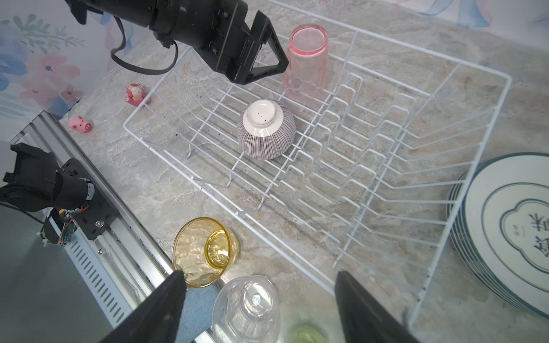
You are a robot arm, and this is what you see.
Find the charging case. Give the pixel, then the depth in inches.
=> I don't see the charging case anywhere in the frame.
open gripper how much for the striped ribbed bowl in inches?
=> 3.9 inches
